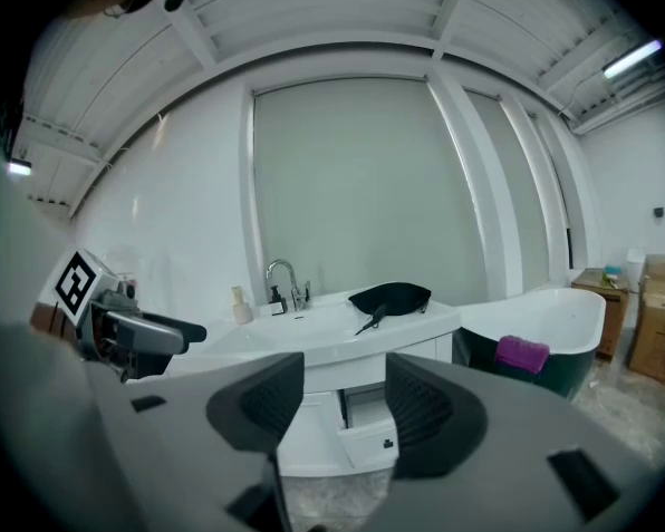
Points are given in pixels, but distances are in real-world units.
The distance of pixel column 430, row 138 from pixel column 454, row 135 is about 249mm.
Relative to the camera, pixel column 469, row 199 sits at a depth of 993mm.
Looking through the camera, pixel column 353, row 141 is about 990mm away.
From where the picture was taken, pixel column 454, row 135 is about 961mm away.
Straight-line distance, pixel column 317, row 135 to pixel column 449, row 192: 999mm.
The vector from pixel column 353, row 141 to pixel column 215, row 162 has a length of 910mm.
